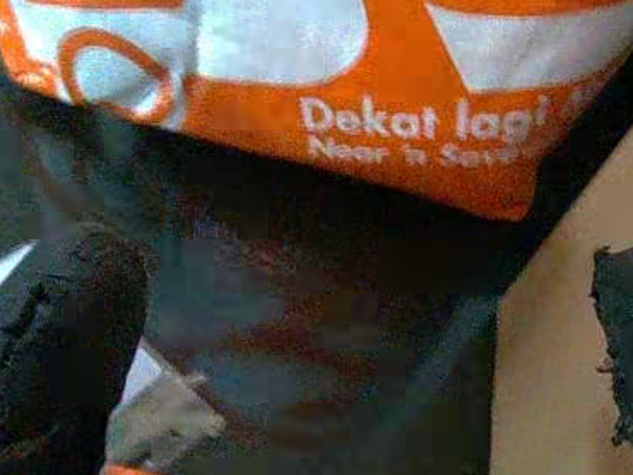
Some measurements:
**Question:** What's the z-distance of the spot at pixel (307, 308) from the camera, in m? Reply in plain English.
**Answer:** The spot at pixel (307, 308) has a depth from the camera of 0.301m.

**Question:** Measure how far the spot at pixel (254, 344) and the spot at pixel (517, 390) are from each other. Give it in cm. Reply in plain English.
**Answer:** A straight line from the spot at pixel (254, 344) to the spot at pixel (517, 390) would be 10.4cm long.

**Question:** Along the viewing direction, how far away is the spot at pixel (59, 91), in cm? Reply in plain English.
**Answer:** Measured from the camera, the spot at pixel (59, 91) is 31.3cm away.

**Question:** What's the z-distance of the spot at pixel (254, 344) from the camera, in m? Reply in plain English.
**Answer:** The camera is separated from the spot at pixel (254, 344) by 0.284m.

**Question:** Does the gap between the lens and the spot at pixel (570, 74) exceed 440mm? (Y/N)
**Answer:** N

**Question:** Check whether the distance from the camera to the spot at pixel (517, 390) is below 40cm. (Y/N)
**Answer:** Y

